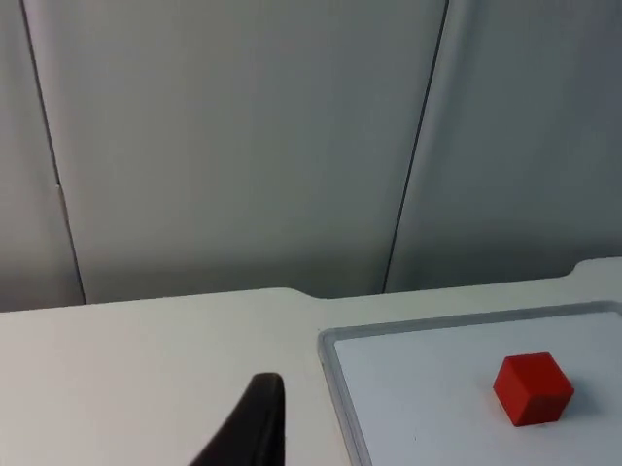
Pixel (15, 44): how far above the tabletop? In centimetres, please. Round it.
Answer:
around 28 centimetres
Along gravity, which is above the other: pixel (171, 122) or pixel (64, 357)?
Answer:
pixel (171, 122)
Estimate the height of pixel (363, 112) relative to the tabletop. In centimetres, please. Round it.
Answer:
around 21 centimetres
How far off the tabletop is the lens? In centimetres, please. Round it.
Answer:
around 50 centimetres
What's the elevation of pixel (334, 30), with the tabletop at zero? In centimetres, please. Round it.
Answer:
around 30 centimetres
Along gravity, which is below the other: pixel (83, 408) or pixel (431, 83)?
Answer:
pixel (83, 408)
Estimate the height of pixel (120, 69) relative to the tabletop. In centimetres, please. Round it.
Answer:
around 26 centimetres
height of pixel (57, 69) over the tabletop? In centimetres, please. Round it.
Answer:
around 26 centimetres
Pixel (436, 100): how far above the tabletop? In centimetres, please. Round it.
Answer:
around 23 centimetres
